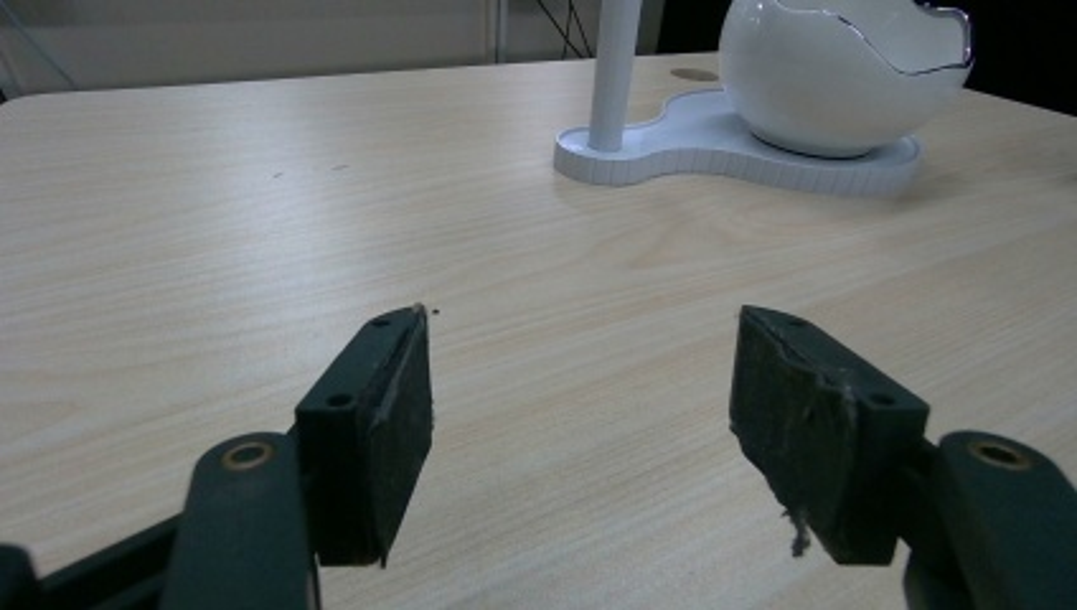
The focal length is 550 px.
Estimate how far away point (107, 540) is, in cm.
12.9
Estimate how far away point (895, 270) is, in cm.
25.4
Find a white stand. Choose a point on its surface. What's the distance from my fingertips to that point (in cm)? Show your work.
Where the fingertips would meet: at (585, 341), depth ≈ 11.4 cm
White stand: at (697, 141), depth ≈ 33.8 cm
Forward = object depth − fingertip depth = 33.8 − 11.4 = 22.4 cm
Right of the fingertips ≈ 8.8 cm
Down from the fingertips ≈ -10.8 cm
Distance = √(forward² + right² + down²) = √(22.4² + 8.8² + (-10.8)²) = 26.4 cm
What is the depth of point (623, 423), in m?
0.170
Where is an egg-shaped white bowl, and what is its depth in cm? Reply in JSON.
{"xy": [839, 69], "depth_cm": 27.9}
